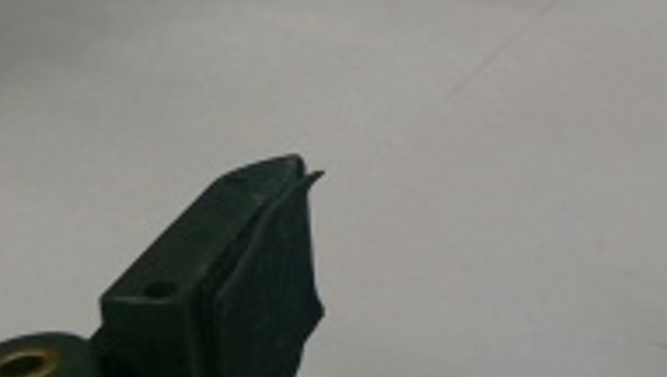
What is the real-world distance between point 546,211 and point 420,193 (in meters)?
0.04

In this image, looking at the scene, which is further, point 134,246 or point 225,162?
point 225,162

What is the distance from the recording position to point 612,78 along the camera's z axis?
238 mm

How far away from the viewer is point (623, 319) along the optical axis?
0.546 feet

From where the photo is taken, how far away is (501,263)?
7.45 inches

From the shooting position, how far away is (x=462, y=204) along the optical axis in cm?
20.9

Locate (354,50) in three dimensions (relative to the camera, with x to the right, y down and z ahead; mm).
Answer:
(9, -52, 288)

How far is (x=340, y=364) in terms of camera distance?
178 mm

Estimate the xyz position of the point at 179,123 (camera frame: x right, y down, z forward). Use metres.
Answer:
(-0.050, -0.022, 0.276)

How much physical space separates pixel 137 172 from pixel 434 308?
4.62 inches

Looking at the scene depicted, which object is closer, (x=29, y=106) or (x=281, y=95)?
(x=281, y=95)

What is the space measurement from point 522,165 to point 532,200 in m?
0.02

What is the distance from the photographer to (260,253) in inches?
3.25

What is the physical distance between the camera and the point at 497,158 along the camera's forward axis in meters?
0.22

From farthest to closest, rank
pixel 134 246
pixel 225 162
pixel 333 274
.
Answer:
pixel 225 162
pixel 134 246
pixel 333 274

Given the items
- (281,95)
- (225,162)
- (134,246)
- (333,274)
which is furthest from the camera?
(281,95)

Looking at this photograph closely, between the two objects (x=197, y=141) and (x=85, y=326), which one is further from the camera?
(x=197, y=141)

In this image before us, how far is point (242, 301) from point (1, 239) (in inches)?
7.44

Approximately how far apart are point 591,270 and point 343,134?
0.10 meters

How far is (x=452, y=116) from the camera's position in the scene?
0.24 meters

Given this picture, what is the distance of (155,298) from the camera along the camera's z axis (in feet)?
0.24

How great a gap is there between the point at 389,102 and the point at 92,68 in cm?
13.0

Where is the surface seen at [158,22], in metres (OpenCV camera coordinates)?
(-0.071, -0.070, 0.342)
